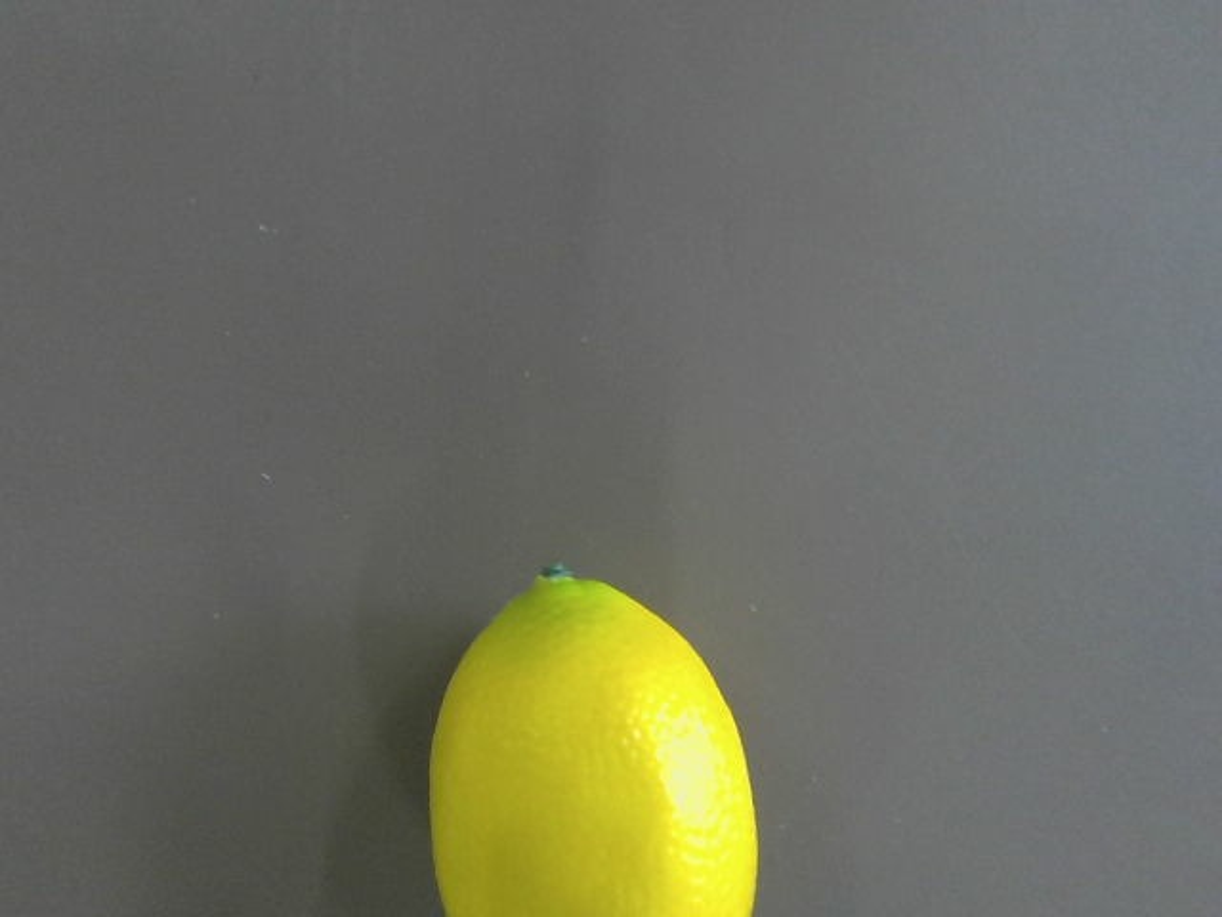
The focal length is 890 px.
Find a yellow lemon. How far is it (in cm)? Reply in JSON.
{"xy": [592, 788], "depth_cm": 16.1}
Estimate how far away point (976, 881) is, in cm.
22.2
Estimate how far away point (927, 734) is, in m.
0.222
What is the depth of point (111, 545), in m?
0.211
